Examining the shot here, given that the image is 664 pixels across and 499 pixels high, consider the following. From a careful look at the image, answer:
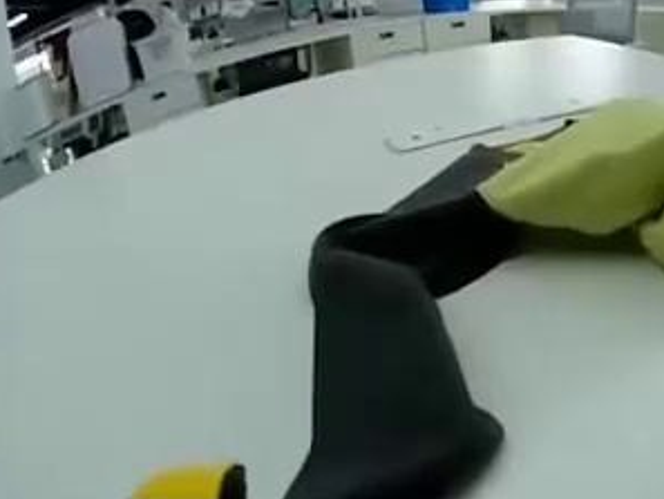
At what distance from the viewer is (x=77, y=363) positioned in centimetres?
30.7

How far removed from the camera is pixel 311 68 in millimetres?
3177

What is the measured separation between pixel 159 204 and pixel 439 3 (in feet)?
8.41

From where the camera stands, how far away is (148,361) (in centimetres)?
29.0

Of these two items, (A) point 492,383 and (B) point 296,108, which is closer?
(A) point 492,383

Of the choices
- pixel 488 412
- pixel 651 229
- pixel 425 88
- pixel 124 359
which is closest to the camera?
pixel 488 412

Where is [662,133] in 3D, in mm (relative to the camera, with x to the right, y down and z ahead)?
(182, -71, 214)

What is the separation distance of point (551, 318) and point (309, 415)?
137 millimetres

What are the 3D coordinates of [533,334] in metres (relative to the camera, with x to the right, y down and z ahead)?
(0.104, 0.045, 0.227)

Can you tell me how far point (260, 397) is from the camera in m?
0.24

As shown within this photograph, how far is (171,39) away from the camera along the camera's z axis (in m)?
2.14

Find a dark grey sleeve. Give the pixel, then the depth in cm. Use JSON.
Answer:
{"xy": [376, 419], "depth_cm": 19.2}

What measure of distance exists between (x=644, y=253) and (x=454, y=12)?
264.4 cm

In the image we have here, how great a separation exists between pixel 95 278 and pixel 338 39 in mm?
2320

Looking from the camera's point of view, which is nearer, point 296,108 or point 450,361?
point 450,361

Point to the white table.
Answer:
[5, 352]

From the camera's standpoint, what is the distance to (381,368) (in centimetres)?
21.4

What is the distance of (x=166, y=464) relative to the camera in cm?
21.4

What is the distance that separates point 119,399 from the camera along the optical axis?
26.4cm
